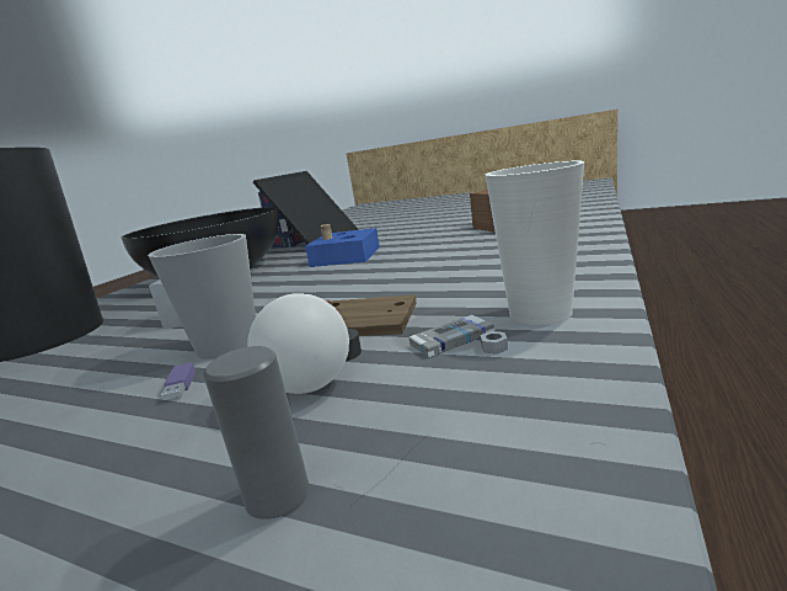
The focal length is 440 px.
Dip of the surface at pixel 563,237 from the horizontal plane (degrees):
85
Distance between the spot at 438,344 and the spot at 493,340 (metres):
0.036
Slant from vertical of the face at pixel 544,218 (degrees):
5
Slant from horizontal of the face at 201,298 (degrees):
83
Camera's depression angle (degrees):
18
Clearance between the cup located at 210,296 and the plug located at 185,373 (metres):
0.020
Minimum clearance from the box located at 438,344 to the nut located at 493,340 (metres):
0.010
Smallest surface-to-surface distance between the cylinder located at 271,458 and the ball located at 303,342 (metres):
0.050
